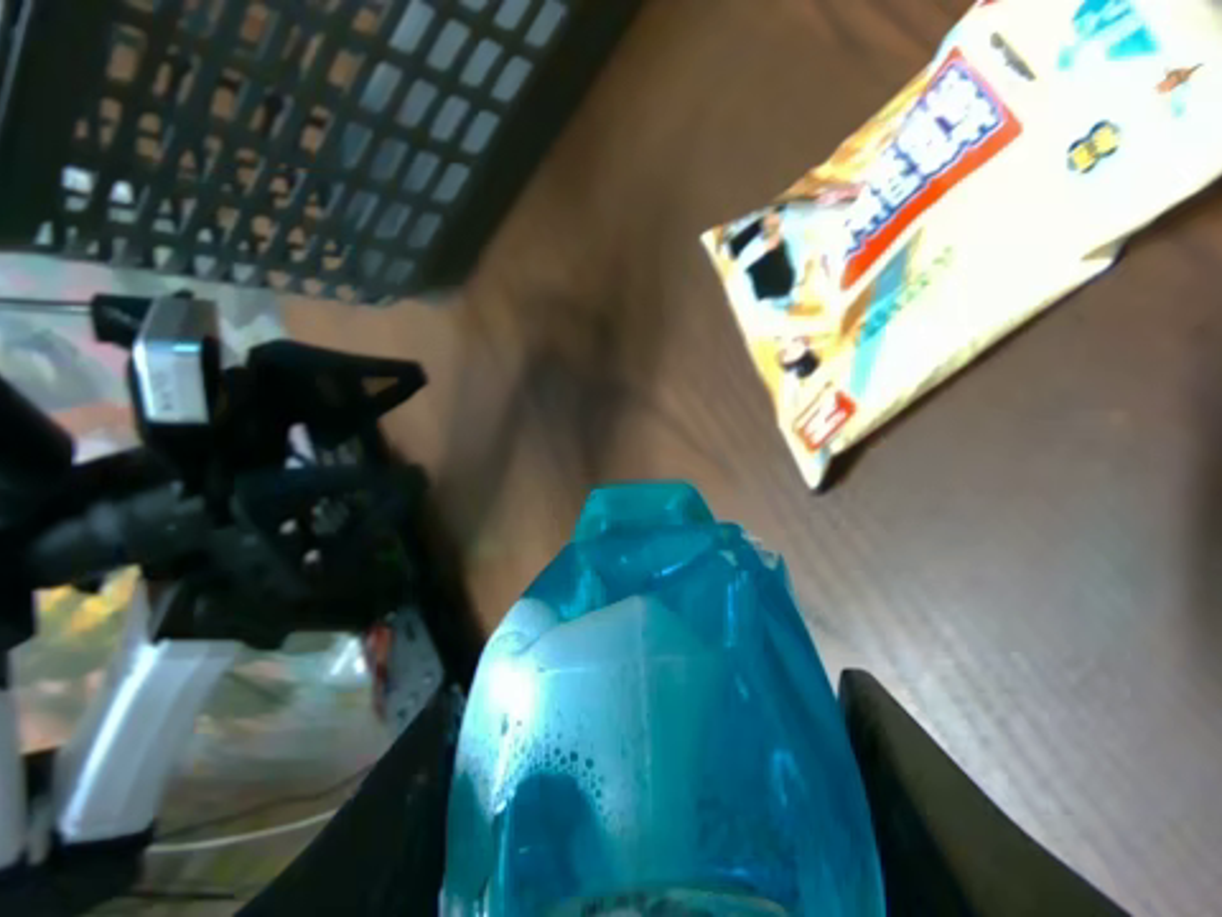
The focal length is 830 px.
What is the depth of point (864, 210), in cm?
31.0
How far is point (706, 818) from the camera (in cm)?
6.8
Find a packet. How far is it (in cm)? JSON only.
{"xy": [1090, 103], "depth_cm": 25.1}
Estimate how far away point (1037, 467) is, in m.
0.292
